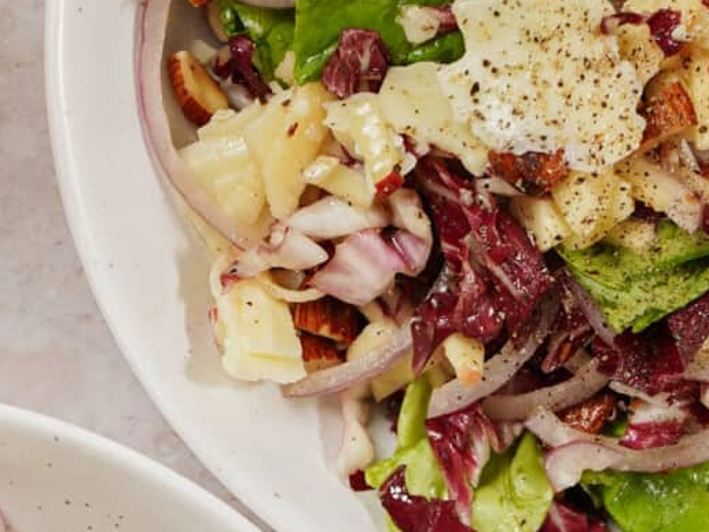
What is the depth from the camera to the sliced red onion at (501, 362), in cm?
67.4
